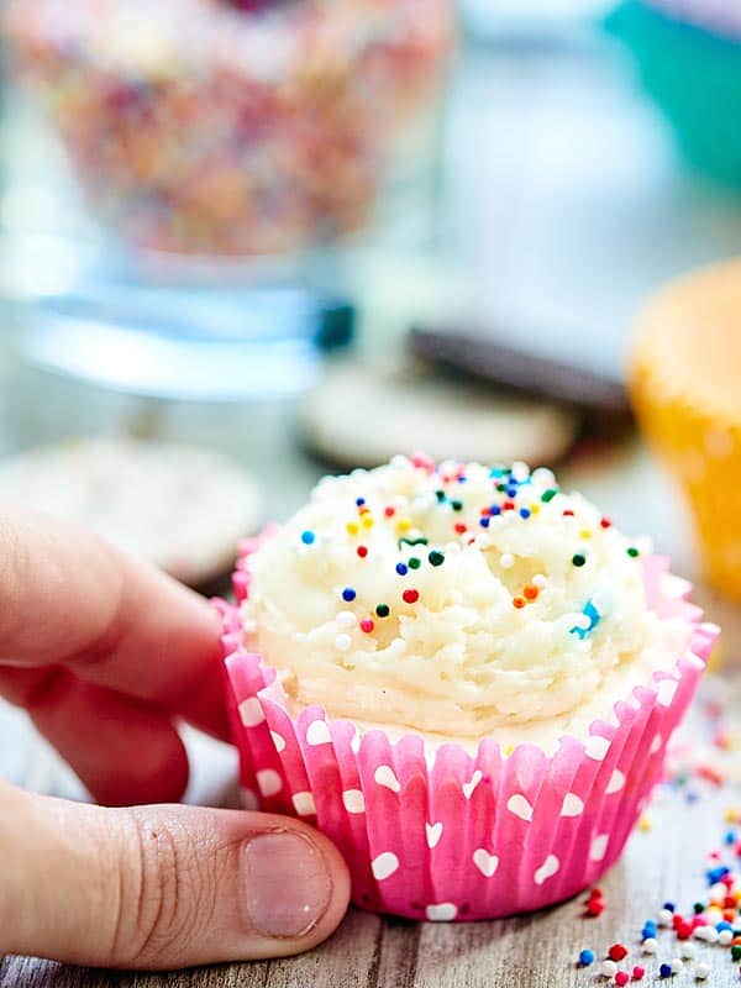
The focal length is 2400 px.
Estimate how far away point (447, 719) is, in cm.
26.8
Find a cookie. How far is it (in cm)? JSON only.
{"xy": [427, 419], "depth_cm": 42.0}
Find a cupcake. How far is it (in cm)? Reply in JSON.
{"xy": [457, 682], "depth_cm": 26.6}
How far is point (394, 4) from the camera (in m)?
0.43
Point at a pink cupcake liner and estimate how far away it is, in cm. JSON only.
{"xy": [460, 793], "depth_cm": 26.9}
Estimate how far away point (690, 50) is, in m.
0.53
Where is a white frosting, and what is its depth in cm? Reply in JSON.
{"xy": [455, 605], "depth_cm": 26.9}
